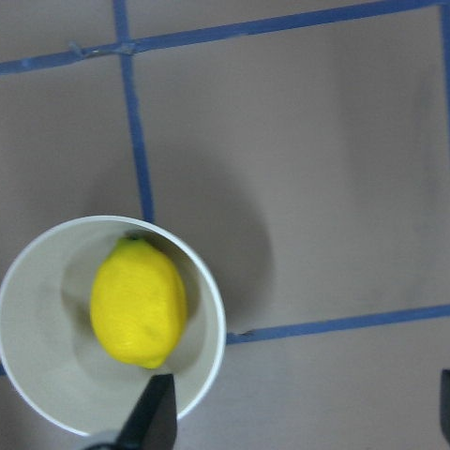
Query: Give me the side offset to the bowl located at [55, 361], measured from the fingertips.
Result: Left: 0.170 m.
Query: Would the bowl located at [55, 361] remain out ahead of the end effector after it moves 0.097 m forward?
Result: Yes.
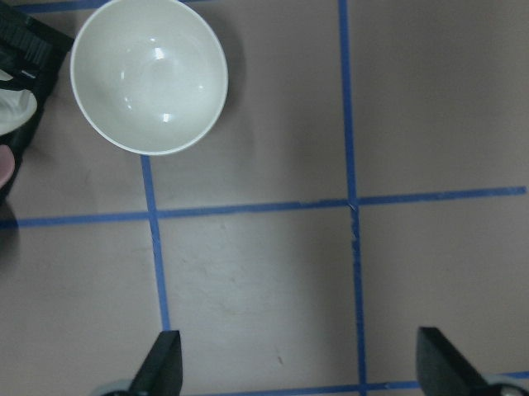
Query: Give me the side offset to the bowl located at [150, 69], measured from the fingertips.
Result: Left: 0.147 m.
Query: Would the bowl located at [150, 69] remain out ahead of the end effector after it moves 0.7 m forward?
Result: No.
